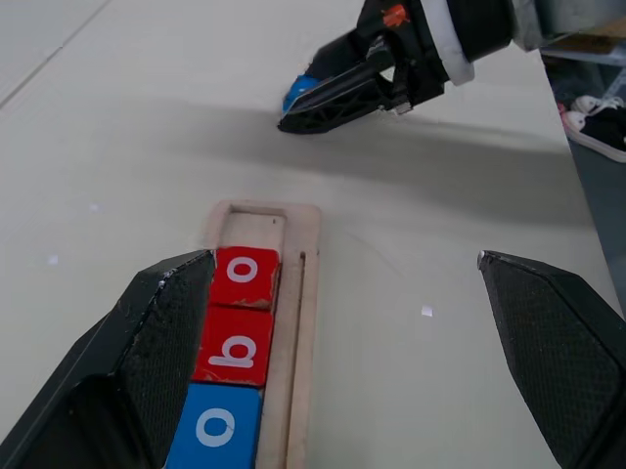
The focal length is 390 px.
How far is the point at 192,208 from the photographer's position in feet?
0.700

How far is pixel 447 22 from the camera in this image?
0.184 metres

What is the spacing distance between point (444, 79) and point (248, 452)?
0.204m

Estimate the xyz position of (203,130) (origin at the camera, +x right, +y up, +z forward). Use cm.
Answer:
(-7.1, 6.9, 25.0)

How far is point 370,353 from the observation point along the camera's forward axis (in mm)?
171

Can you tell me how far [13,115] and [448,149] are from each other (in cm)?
28.7

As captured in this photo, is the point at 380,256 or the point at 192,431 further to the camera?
the point at 380,256

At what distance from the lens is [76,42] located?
304 mm

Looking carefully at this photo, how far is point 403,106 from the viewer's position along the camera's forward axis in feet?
0.735

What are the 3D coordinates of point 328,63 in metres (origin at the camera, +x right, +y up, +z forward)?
(0.009, 0.110, 0.245)

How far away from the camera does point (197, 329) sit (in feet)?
0.289

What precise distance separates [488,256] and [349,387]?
91 mm

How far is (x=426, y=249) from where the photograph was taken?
0.204 m

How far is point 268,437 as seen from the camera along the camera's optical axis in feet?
0.477

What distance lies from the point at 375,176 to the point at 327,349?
0.361 feet

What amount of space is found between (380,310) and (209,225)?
99 millimetres

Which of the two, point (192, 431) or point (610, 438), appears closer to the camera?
point (610, 438)

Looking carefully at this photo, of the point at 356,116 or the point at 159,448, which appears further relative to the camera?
the point at 356,116

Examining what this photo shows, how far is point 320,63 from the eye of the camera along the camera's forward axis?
249mm

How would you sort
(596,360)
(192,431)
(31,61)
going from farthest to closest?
(31,61) > (192,431) > (596,360)

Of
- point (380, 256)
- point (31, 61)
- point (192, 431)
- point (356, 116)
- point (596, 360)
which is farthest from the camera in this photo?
point (31, 61)

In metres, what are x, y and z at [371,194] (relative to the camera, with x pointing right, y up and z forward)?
(0.033, 0.024, 0.224)

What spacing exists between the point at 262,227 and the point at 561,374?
0.158 meters
